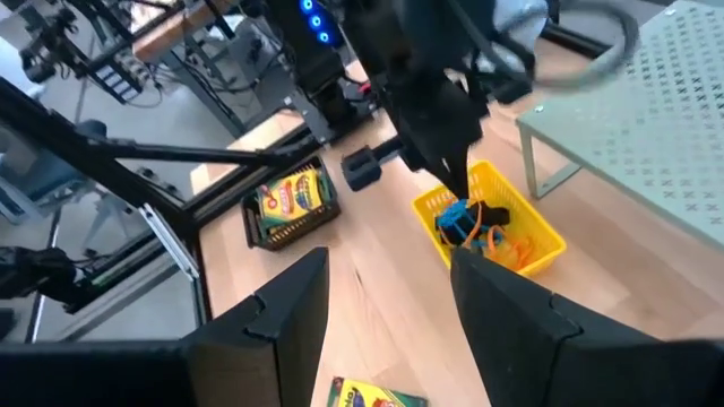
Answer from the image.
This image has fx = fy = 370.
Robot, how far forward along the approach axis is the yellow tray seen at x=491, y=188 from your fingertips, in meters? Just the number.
0.357
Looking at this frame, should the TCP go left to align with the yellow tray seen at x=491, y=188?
No.
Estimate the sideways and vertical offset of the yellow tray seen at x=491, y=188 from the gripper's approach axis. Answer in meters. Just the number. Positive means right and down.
0.159, 0.096
